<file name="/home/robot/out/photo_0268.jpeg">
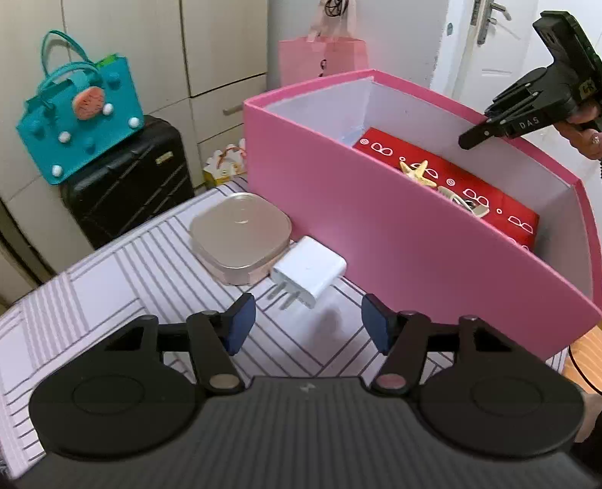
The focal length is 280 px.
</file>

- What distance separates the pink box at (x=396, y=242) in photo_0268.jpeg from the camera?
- ~17.5 cm
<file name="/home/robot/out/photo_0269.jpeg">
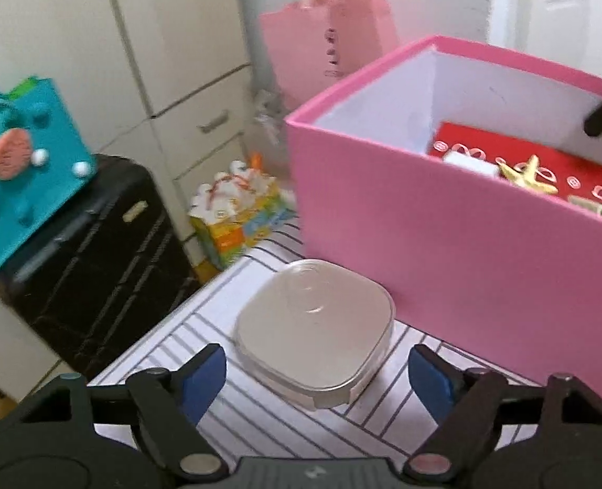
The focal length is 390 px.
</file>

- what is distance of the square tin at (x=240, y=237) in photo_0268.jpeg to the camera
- ~22.5 cm
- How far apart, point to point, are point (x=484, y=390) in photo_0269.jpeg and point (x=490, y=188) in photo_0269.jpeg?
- ~8.2 cm
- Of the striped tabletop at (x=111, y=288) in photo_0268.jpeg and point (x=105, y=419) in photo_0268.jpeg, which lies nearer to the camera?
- point (x=105, y=419) in photo_0268.jpeg
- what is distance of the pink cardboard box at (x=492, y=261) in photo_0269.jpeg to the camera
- ~15.5 cm
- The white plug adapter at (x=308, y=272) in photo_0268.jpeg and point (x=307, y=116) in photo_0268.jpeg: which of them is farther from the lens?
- point (x=307, y=116) in photo_0268.jpeg
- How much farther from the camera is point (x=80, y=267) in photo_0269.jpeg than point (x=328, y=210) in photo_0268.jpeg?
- 41.0 cm
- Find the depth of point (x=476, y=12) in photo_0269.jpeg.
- ~56.9 cm
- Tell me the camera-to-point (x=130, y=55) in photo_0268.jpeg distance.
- ~58.0 cm
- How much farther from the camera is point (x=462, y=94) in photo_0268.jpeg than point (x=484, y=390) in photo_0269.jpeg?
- 59.2 cm
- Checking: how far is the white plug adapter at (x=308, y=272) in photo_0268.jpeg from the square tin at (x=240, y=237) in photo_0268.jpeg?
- ~6.2 cm
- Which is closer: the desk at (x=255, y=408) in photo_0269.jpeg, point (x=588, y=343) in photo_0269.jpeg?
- point (x=588, y=343) in photo_0269.jpeg
